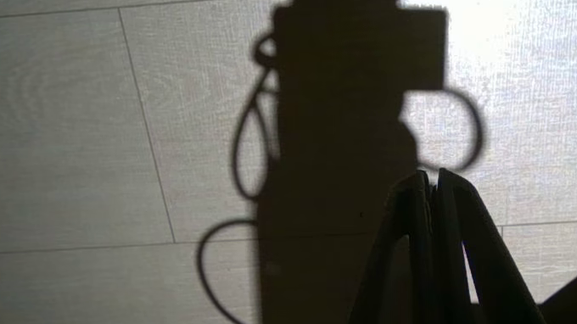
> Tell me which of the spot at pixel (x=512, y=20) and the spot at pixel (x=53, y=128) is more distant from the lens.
the spot at pixel (x=53, y=128)
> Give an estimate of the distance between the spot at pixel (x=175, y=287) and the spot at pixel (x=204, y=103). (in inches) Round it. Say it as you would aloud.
seven inches
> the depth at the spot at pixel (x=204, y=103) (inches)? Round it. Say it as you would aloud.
eighteen inches
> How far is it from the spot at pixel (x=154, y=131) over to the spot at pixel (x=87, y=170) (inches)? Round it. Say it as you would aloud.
three inches
